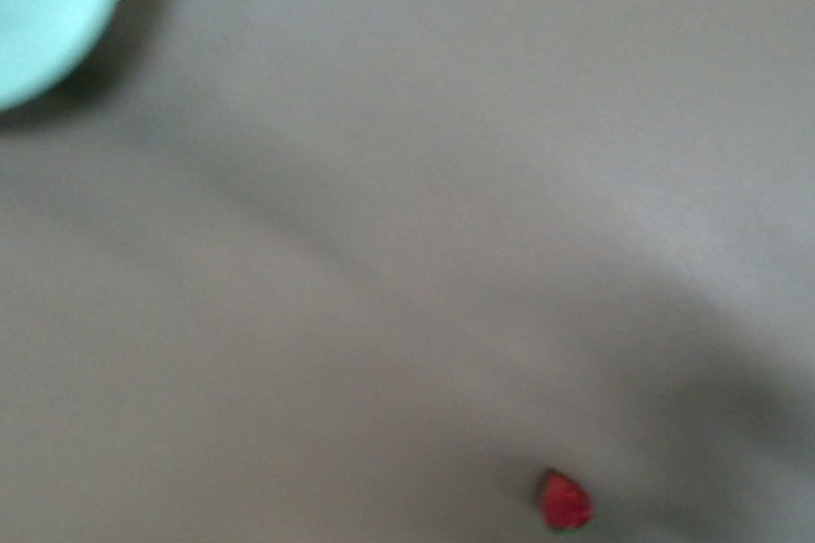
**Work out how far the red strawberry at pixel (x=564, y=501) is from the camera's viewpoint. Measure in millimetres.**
393 mm

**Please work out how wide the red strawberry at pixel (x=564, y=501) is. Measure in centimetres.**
3.1 cm

